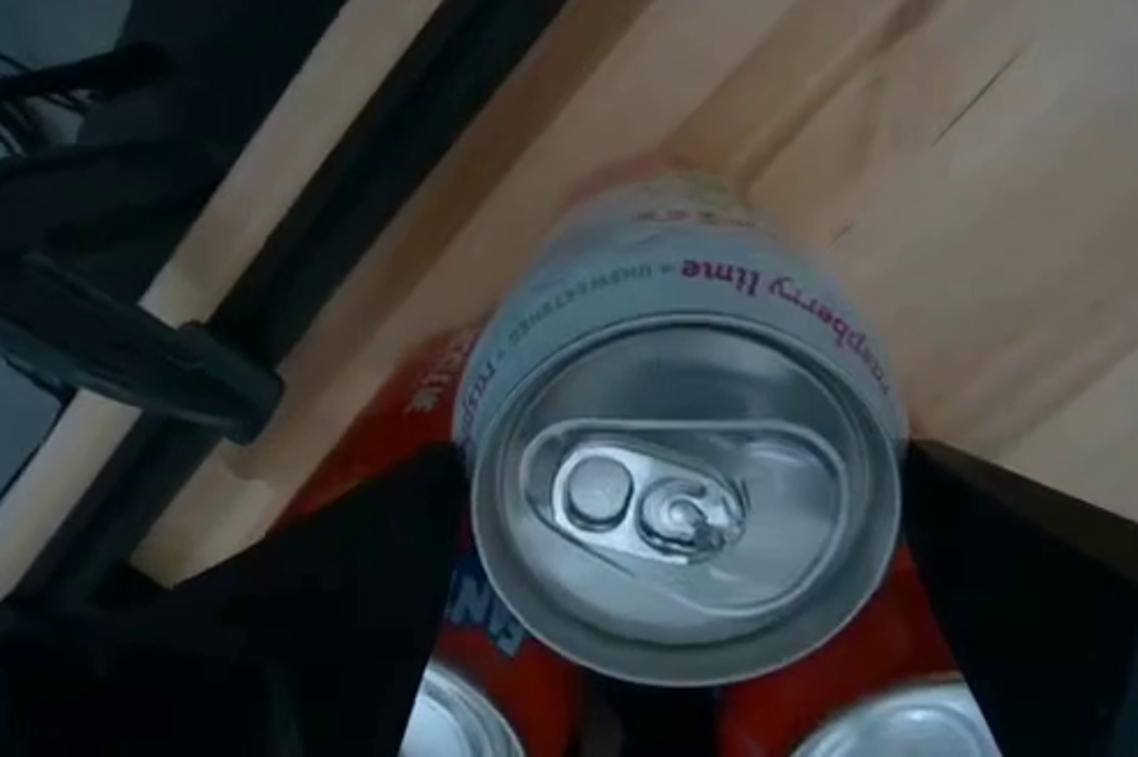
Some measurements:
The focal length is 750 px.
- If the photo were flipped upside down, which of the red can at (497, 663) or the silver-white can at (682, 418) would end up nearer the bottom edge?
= the silver-white can
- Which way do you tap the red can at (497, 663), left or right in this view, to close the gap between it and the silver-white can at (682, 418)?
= right
